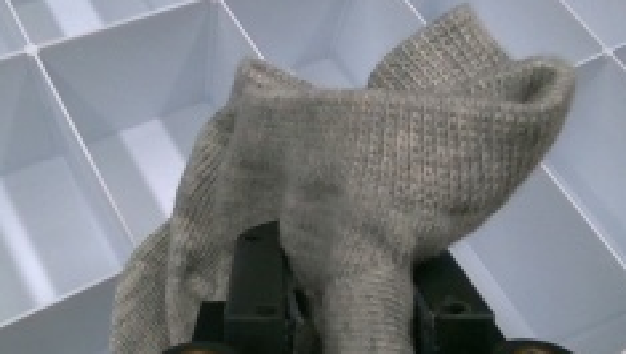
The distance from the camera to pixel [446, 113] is 7.6 cm.
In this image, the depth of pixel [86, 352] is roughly 17.0 cm.
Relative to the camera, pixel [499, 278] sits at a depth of 21.1 cm.
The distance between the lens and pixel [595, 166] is 23.4 cm.
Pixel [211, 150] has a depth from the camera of 10.3 cm.
